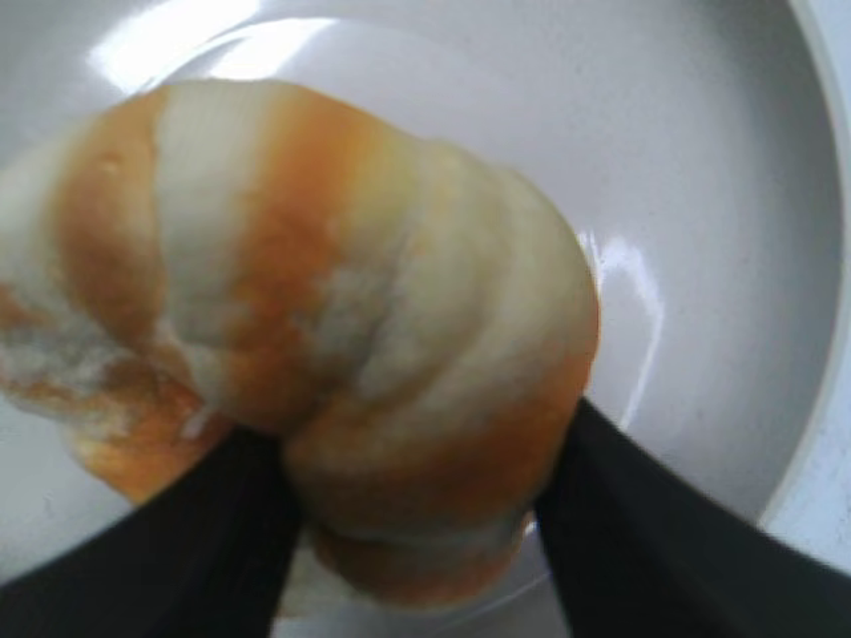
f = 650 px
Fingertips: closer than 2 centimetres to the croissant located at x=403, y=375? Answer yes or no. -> no
